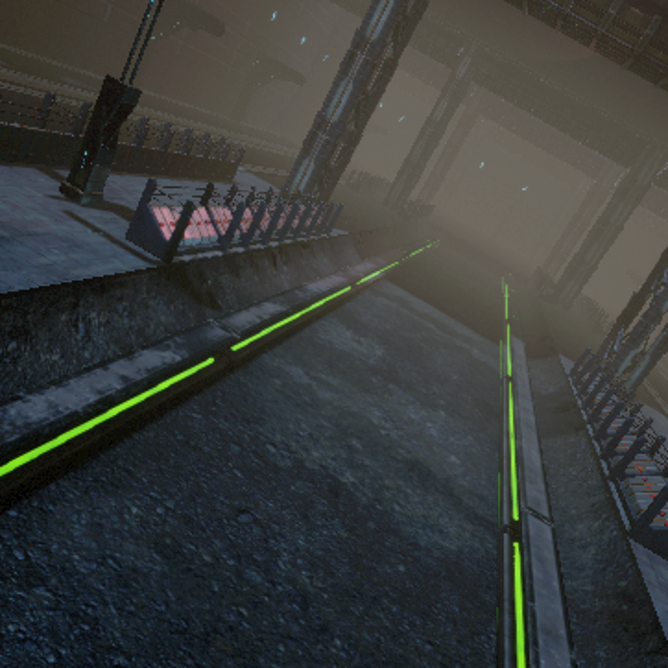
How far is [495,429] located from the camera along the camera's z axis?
50.7ft

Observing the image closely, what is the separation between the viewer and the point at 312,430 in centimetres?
1087

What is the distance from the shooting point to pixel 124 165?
1590 cm

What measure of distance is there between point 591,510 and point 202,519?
8.36 m

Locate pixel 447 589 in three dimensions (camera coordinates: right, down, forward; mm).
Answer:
(1699, 3752, 8527)

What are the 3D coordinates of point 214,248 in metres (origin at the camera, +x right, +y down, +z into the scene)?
(-2.58, -1.92, 13.60)

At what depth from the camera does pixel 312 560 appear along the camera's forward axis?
784 cm

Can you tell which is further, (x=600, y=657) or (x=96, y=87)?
(x=96, y=87)

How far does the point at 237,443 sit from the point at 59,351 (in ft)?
9.32

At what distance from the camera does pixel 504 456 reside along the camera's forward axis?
13.5 meters

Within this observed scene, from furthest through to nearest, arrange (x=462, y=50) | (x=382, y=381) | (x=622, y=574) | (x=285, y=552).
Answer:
(x=462, y=50), (x=382, y=381), (x=622, y=574), (x=285, y=552)

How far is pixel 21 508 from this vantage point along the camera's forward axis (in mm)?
6601

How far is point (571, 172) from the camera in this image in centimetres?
6819

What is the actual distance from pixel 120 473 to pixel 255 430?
8.72ft

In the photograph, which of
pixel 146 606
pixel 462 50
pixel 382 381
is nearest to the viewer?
pixel 146 606

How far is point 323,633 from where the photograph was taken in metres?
6.82

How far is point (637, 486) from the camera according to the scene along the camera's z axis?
11.9m

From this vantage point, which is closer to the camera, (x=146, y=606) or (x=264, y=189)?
(x=146, y=606)

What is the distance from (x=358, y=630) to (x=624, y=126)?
37.3 meters

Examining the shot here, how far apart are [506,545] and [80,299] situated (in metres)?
8.01

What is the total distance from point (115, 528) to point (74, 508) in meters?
0.49

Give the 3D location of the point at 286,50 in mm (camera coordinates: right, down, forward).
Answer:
(-3291, -21305, 45084)

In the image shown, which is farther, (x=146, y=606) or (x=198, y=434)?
(x=198, y=434)
